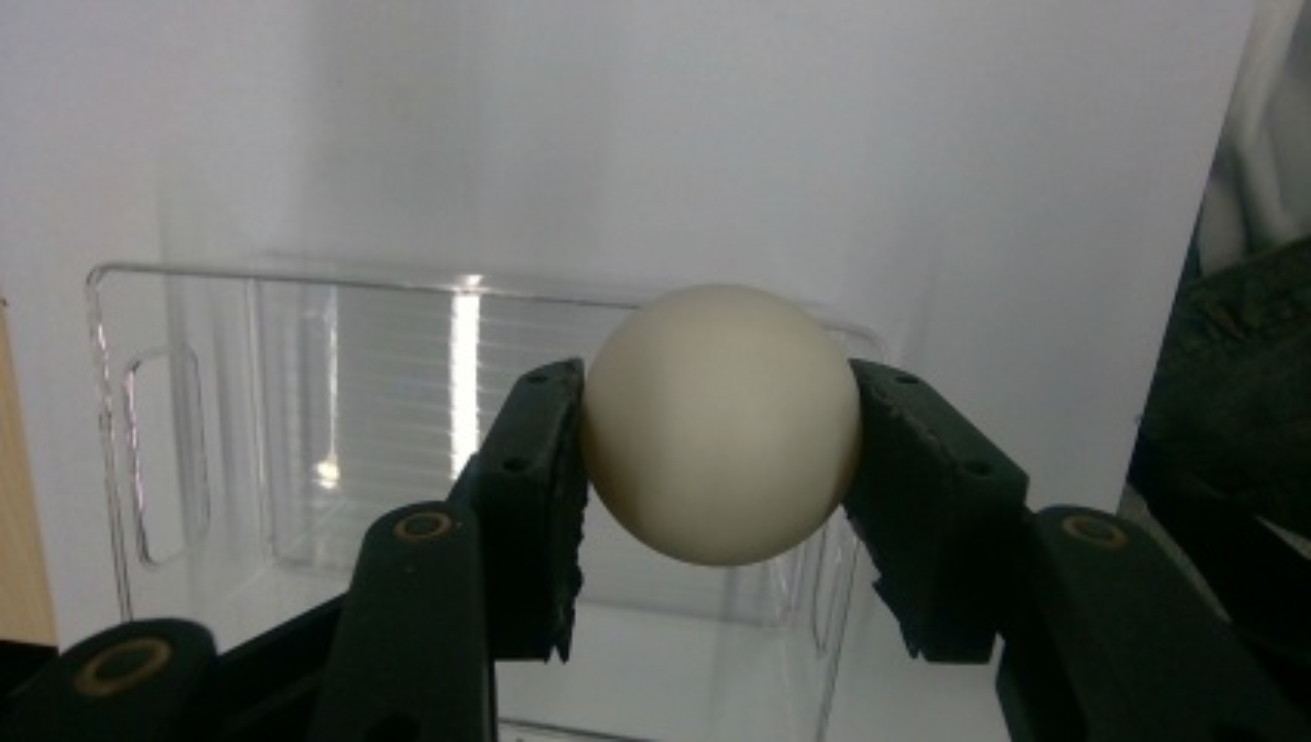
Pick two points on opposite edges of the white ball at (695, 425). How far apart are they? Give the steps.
True span ≈ 3.3 cm
Opposite edges: (589, 425), (858, 425)
Span in the image = 858 - 589 = 269 px
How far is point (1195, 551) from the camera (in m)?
0.403
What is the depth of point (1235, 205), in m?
0.336
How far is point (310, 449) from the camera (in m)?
0.314
